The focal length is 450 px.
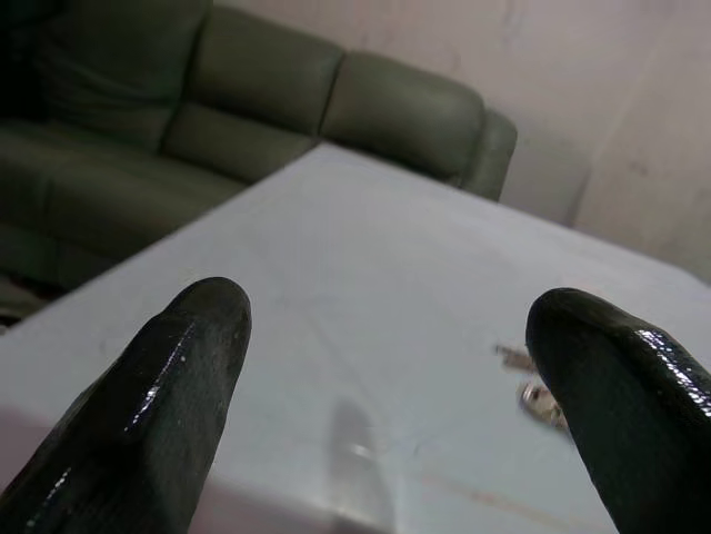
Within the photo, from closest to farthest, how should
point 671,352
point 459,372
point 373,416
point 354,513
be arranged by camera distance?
point 671,352, point 354,513, point 373,416, point 459,372

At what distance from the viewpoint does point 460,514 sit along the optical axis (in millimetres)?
179

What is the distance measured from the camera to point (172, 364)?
0.215ft

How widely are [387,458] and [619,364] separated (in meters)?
0.140

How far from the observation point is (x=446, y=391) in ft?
0.825

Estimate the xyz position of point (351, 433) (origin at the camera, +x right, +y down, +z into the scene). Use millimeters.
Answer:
(-5, 72, 199)

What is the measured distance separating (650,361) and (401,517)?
5.16 inches

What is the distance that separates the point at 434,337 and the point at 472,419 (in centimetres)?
7.4

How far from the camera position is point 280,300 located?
0.280m

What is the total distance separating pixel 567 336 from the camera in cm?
8.8

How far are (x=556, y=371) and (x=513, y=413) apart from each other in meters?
0.178

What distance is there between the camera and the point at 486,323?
35.0 cm

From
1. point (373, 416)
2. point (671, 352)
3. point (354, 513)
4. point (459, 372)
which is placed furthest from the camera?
point (459, 372)

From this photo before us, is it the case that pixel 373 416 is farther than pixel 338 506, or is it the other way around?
pixel 373 416

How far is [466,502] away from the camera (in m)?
0.186

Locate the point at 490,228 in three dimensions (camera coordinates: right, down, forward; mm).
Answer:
(194, -61, 686)

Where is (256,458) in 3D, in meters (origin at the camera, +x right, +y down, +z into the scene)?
(-0.040, 0.072, 0.170)

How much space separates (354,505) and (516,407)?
0.423ft

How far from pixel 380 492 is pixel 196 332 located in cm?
13.3

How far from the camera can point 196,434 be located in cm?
7.4

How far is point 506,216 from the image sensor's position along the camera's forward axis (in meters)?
0.787

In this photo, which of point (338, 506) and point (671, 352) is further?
point (338, 506)

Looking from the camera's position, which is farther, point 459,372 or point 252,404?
point 459,372
